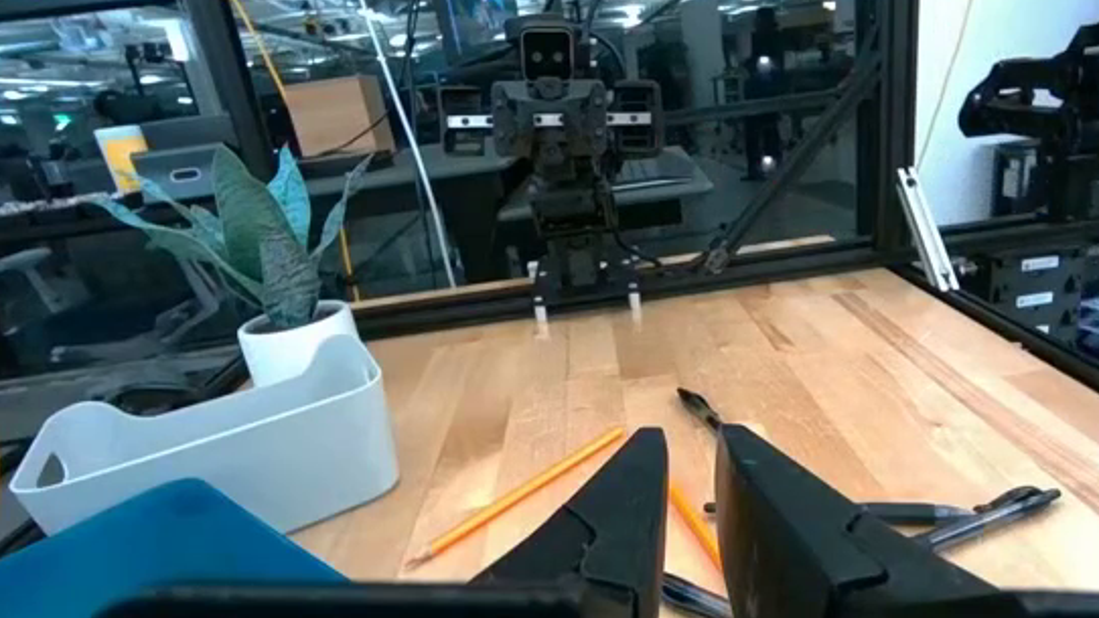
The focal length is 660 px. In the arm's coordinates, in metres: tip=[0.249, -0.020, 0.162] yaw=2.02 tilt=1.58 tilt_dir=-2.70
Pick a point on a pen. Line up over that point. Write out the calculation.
Pen: at (980, 519)
Spot straight below the gripper: below the picture
Error right in the picture ≈ 0.152 m
Error up in the picture ≈ 0.190 m
Picture right, in the arm's axes = (cos(yaw), sin(yaw)) = (cos(2.02), sin(2.02)) = (-0.434, 0.901)
Picture up, in the arm's axes = (-sin(yaw), cos(yaw)) = (-0.901, -0.434)
Move = error right * picture right + error up * picture up = 0.152 * (-0.434, 0.901) + 0.190 * (-0.901, -0.434) = (-0.237, 0.054) m
Goal = tip + move = (0.249, -0.020) + (-0.237, 0.054) = (0.012, 0.034) m
Distance to move = sqrt((-0.237)^2 + 0.054^2) = 0.243 m
Lined up to begin with (within 0.02 m)? 0.243 >= 0.02, so no
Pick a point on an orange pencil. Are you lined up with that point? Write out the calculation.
Orange pencil: at (518, 491)
Spot straight below the gripper: below the picture
Error right in the picture ≈ -0.104 m
Error up in the picture ≈ 0.269 m
Picture right, in the arm's axes = (cos(yaw), sin(yaw)) = (cos(2.02), sin(2.02)) = (-0.434, 0.901)
Picture up, in the arm's axes = (-sin(yaw), cos(yaw)) = (-0.901, -0.434)
Move = error right * picture right + error up * picture up = -0.104 * (-0.434, 0.901) + 0.269 * (-0.901, -0.434) = (-0.197, -0.210) m
Goal = tip + move = (0.249, -0.020) + (-0.197, -0.210) = (0.052, -0.230) m
Distance to move = sqrt((-0.197)^2 + (-0.210)^2) = 0.288 m
Lined up (within 0.02 m)? 0.288 >= 0.02, so no
